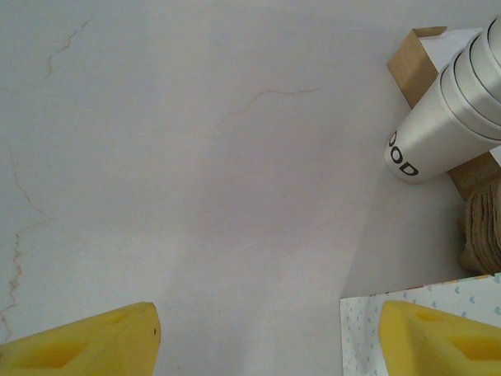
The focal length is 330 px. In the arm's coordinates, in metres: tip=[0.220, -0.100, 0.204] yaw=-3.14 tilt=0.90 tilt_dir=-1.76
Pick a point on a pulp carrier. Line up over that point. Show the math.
Pulp carrier: pixel (498, 223)
Spot straight below the gripper: (215, 335)
Error right in the image: about 0.230 m
Error up in the image: about 0.086 m
Image right, in the arm's axes = (cos(yaw), sin(yaw)) = (cos(-3.14), sin(-3.14)) = (-1.000, -0.002)
Image up, in the arm's axes = (-sin(yaw), cos(yaw)) = (0.002, -1.000)
Move = error right * image right + error up * image up = 0.230 * (-1.000, -0.002) + 0.086 * (0.002, -1.000) = (-0.230, -0.086) m
Target = tip + move = (0.220, -0.100) + (-0.230, -0.086) = (-0.010, -0.186) m
Distance to move = sqrt((-0.230)^2 + (-0.086)^2) = 0.246 m
Lined up before moving (within 0.02 m)? 0.246 >= 0.02, so no
